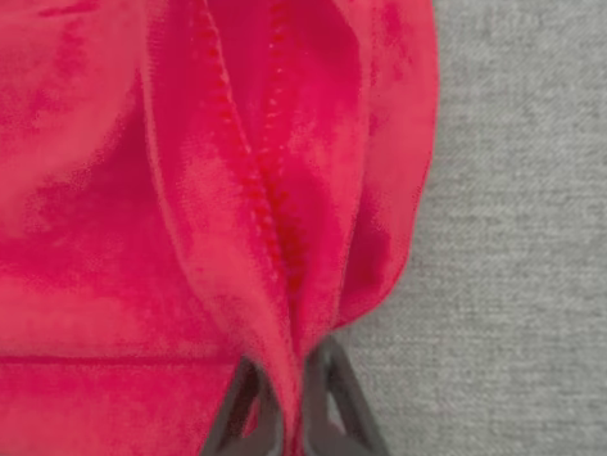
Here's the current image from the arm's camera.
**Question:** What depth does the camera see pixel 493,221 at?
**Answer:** about 122 millimeters

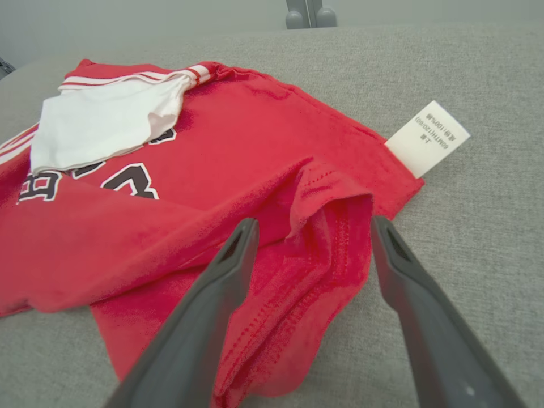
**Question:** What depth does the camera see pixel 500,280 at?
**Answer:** about 120 millimeters

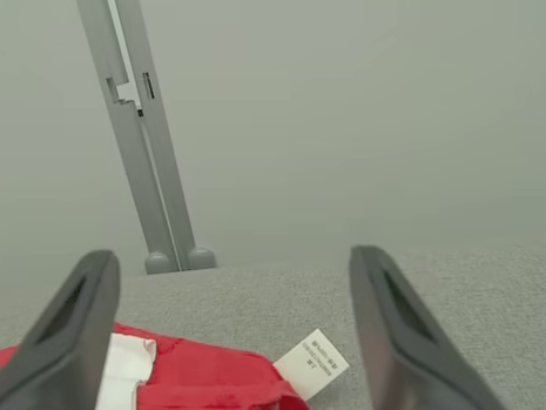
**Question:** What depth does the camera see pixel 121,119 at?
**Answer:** about 789 millimeters

